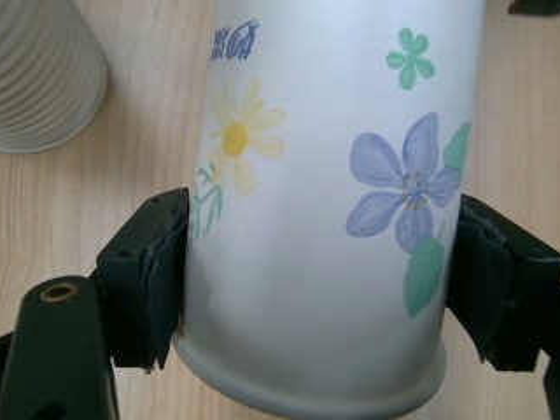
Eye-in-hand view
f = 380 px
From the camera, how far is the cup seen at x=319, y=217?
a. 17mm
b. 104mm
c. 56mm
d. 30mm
c
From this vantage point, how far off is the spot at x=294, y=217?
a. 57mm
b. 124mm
a
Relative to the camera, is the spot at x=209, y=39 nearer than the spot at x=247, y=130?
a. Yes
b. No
b
